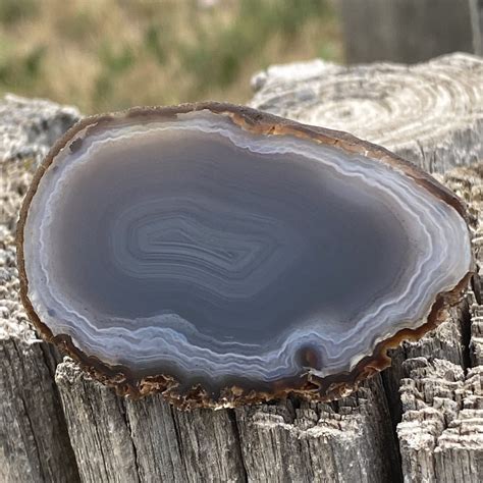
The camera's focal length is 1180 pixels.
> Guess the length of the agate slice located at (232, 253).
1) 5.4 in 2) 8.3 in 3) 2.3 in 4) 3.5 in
4
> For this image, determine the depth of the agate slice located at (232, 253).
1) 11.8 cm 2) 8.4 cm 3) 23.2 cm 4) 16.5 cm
3
